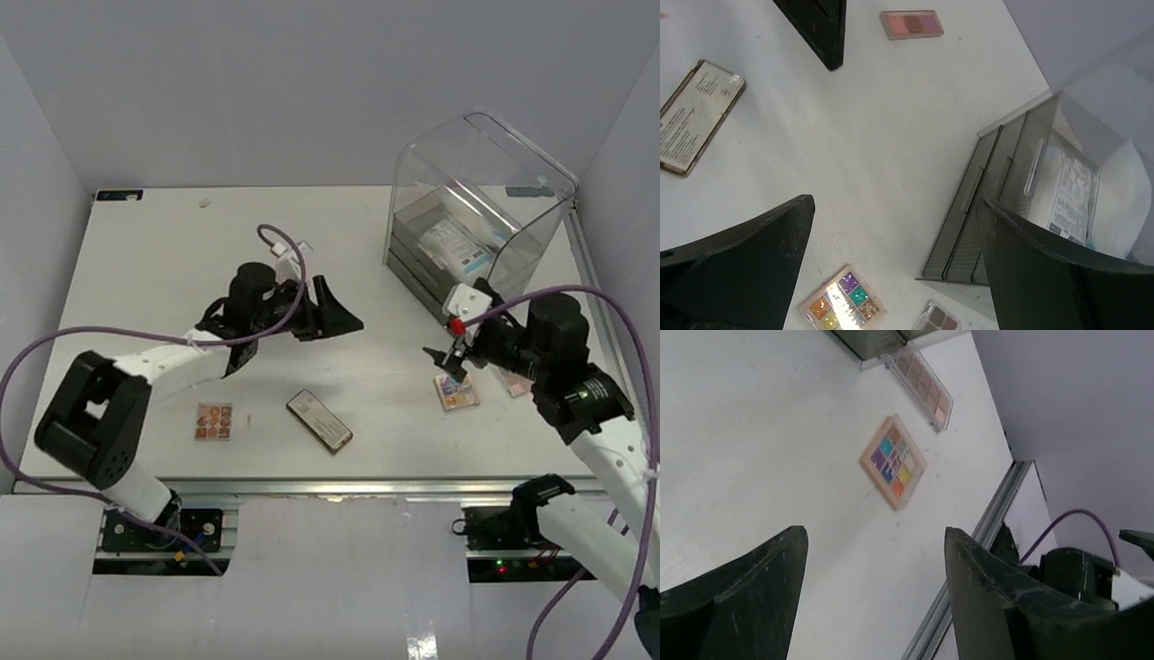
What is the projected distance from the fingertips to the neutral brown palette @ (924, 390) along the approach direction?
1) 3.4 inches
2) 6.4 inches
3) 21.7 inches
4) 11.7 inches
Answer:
4) 11.7 inches
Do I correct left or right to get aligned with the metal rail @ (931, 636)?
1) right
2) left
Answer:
1) right
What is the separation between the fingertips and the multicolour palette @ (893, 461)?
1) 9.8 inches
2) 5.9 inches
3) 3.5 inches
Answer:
1) 9.8 inches
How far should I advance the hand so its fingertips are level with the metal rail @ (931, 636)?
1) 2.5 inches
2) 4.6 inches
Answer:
1) 2.5 inches
